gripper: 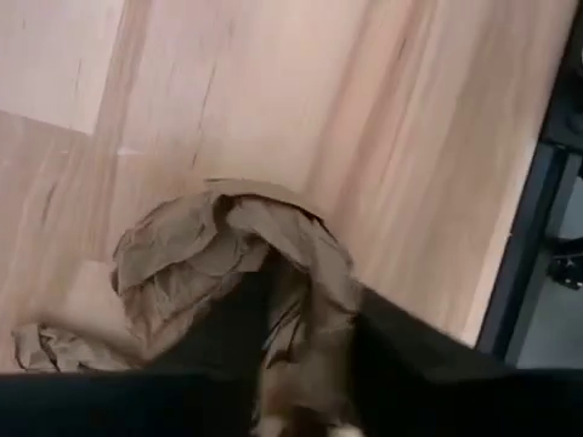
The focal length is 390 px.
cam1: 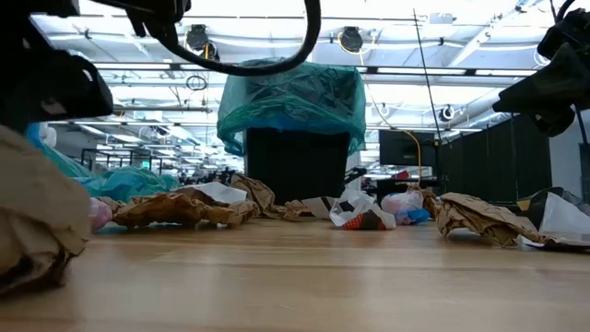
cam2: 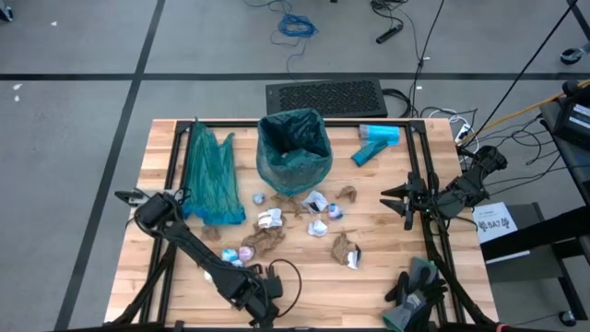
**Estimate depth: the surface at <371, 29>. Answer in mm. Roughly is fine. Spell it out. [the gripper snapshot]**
one hundred twenty-five millimetres

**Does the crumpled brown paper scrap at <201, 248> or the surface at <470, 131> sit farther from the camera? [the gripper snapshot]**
the surface at <470, 131>

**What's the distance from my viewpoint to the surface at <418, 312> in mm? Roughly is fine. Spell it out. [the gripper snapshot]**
one hundred forty-one millimetres

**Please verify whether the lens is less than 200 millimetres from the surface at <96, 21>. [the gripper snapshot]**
yes

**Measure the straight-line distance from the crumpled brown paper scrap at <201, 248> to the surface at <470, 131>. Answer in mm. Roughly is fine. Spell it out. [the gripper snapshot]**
one hundred millimetres

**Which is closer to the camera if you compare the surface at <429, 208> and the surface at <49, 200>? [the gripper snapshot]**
the surface at <49, 200>

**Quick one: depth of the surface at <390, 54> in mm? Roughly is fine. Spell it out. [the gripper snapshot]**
one hundred twenty-seven millimetres

